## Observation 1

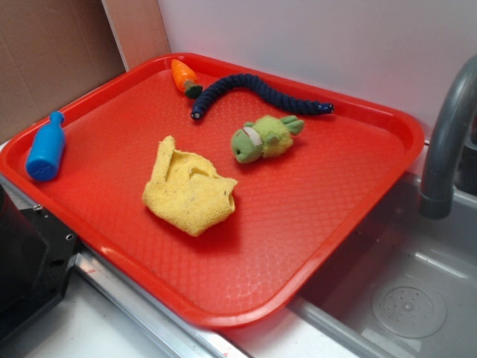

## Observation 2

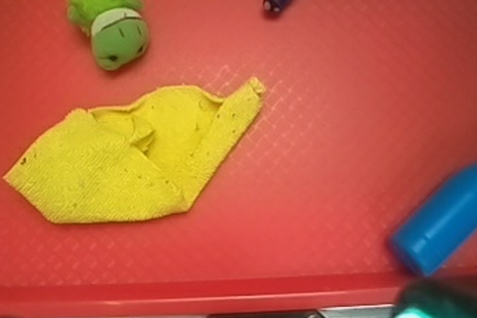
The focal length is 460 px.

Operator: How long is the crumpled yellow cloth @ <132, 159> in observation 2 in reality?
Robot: approximately 0.159 meters
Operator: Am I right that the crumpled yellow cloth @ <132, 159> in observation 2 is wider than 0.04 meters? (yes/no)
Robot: yes
